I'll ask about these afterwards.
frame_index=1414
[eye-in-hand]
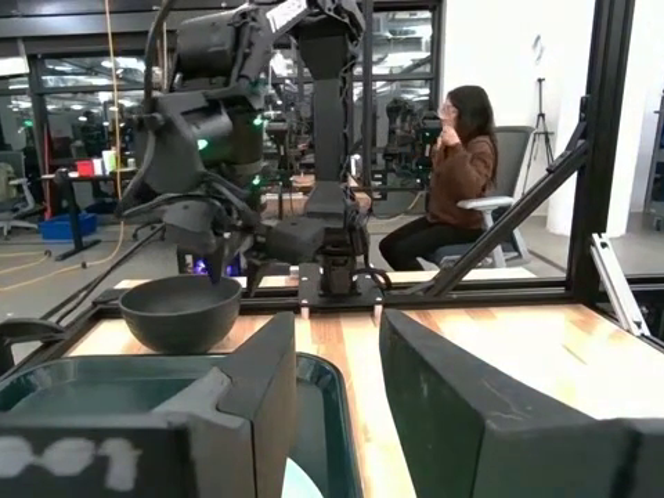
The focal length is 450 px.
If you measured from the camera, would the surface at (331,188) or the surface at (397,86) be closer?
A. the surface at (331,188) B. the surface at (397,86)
A. the surface at (331,188)
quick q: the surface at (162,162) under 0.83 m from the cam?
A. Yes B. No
A. Yes
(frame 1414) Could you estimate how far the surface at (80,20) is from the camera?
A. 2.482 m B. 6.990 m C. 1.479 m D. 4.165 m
D. 4.165 m
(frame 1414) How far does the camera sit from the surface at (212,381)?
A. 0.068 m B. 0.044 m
A. 0.068 m
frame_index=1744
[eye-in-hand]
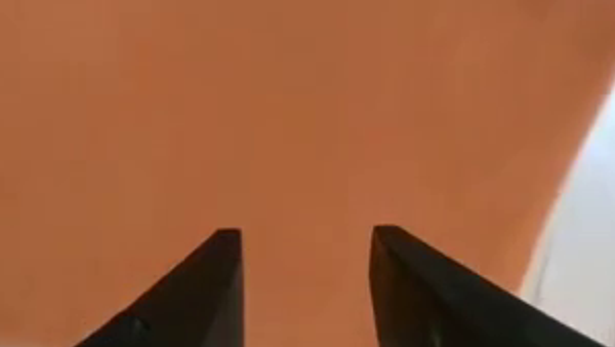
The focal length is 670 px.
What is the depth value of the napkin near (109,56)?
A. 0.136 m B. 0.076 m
A. 0.136 m
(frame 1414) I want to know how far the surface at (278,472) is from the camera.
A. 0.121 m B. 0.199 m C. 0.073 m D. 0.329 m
C. 0.073 m
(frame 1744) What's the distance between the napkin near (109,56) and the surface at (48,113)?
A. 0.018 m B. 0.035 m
A. 0.018 m
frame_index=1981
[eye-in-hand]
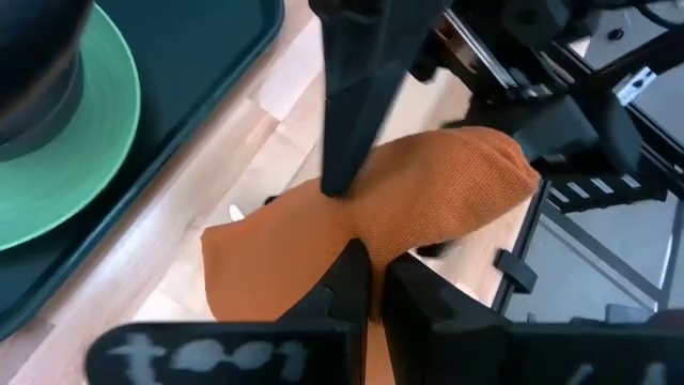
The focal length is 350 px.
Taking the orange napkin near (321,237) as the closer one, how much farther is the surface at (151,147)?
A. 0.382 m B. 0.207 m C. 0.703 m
B. 0.207 m
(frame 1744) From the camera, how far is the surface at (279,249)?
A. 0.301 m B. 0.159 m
B. 0.159 m
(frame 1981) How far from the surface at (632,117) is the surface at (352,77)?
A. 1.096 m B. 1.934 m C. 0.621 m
C. 0.621 m
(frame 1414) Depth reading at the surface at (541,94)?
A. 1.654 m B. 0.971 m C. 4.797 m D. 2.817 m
C. 4.797 m
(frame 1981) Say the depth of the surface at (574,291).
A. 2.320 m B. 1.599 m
B. 1.599 m
